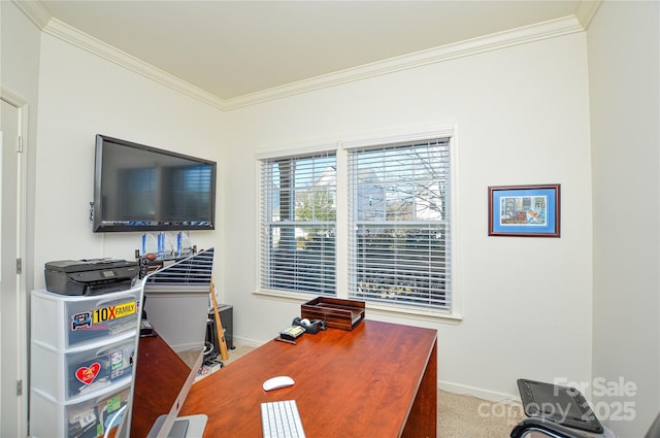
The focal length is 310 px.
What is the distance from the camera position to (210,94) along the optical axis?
3.56 metres

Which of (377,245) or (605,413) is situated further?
(377,245)

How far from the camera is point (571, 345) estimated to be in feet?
7.31

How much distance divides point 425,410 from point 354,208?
1.80 m

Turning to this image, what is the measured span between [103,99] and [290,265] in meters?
2.29

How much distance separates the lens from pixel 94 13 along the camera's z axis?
223 cm

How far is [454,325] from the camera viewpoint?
2584 millimetres

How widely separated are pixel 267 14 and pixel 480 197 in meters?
2.17

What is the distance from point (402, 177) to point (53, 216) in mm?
2826

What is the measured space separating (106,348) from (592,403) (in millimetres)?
3428

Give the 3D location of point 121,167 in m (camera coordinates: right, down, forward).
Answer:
(-1.75, -0.43, 2.56)

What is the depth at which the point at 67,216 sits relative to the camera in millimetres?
2369

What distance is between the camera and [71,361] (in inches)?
76.3

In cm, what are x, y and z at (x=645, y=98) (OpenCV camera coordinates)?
(157, -60, 152)

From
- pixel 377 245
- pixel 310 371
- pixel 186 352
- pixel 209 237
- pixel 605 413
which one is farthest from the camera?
pixel 209 237

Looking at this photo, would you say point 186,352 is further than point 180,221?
No

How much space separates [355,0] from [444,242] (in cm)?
199

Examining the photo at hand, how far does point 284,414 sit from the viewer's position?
998 millimetres

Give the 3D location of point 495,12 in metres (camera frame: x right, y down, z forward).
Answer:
(1.20, -1.49, 2.21)

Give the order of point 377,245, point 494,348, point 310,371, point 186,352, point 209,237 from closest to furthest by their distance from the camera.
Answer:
point 186,352 → point 310,371 → point 494,348 → point 377,245 → point 209,237

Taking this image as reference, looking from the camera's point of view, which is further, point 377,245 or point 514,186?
point 377,245

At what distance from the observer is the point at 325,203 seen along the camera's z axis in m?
3.21

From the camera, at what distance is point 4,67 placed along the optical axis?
1.92 meters
